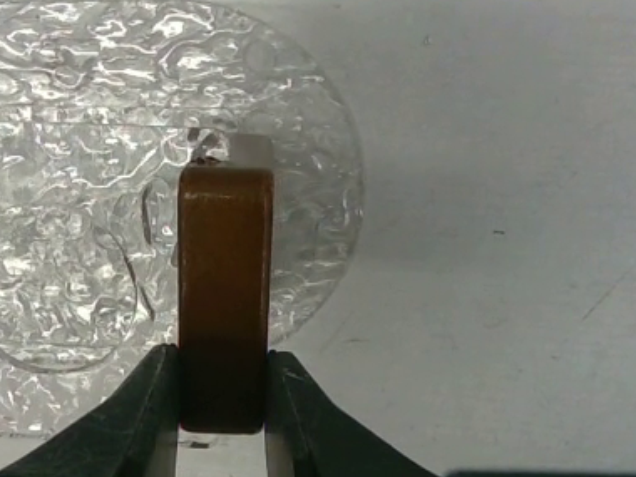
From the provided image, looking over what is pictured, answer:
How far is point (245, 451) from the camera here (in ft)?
0.768

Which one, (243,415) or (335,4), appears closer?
(243,415)

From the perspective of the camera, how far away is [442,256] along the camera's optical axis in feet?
0.727

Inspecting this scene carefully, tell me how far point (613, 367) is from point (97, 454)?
0.664ft

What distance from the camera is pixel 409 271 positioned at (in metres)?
0.222

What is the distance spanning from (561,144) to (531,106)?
0.051ft

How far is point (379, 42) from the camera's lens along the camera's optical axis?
0.204m

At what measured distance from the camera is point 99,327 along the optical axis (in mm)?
217

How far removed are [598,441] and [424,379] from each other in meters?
0.068

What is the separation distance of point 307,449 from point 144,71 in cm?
14.7

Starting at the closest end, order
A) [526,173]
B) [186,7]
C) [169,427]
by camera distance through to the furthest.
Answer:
[169,427]
[186,7]
[526,173]

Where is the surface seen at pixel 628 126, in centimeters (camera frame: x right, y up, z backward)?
(9.4, 3.4, -21.6)

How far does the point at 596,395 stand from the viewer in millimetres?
238

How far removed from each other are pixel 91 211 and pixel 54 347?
51mm

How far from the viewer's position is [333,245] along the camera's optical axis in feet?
0.713

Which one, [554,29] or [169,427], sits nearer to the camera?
[169,427]

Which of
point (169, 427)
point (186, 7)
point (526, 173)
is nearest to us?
point (169, 427)

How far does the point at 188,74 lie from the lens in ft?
0.657

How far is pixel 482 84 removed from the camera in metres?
0.209

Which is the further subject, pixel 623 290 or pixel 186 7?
pixel 623 290

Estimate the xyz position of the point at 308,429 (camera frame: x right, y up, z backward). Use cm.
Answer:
(-0.1, -2.7, -9.3)

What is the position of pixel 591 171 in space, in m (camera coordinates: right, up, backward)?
(0.084, 0.020, -0.219)

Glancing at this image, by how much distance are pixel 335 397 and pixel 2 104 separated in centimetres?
14.7
